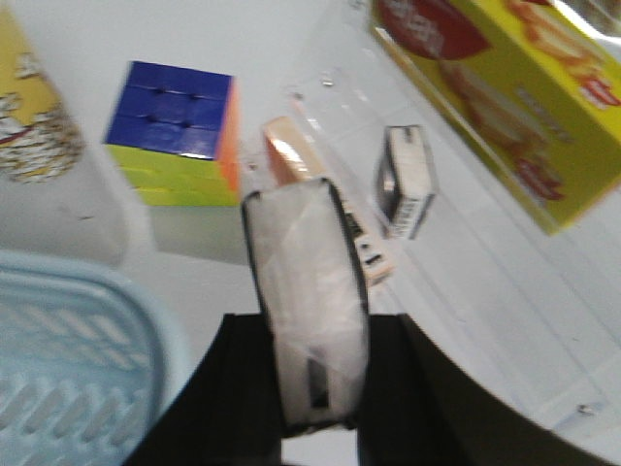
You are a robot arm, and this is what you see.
Looking at the yellow nabati box located at 505,87 and the point at 522,400, the camera sits closer to the yellow nabati box located at 505,87.
From where the picture was taken, the basket located at 67,349 is about 32.9 cm away.
The tissue located at 308,290 has a depth from the camera of 9.3 cm.
Measured from the camera, the small pale packet located at 405,179 is 30.8 cm away.
